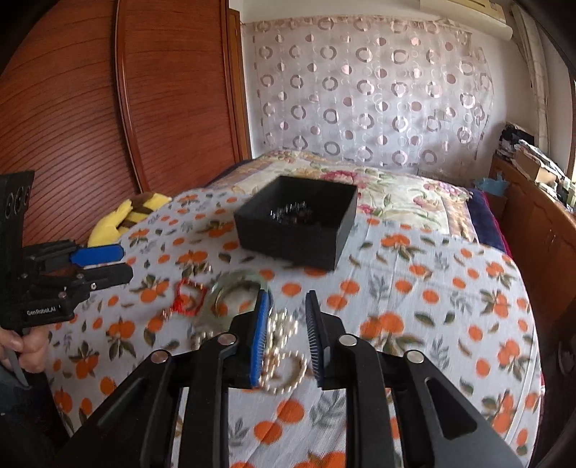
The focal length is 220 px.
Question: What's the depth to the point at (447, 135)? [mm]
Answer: 1385 mm.

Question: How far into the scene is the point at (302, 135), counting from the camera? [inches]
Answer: I'd say 79.6 in.

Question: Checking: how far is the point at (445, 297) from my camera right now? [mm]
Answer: It's about 197 mm away.

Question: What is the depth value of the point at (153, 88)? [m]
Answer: Around 0.658 m.

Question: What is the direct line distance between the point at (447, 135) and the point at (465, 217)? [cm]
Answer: ~113.1 cm

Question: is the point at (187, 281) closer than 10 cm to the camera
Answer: no

